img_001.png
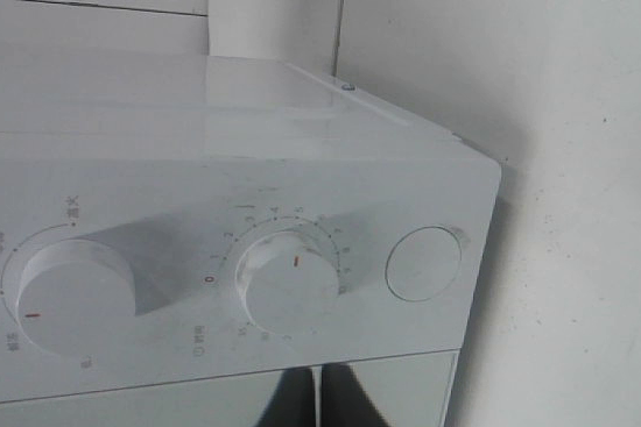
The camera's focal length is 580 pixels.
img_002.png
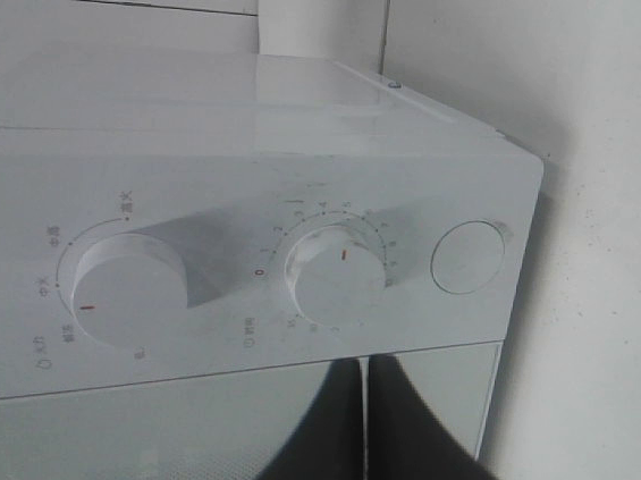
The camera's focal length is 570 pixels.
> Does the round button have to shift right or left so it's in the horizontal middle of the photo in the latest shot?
left
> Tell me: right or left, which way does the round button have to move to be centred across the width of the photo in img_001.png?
left
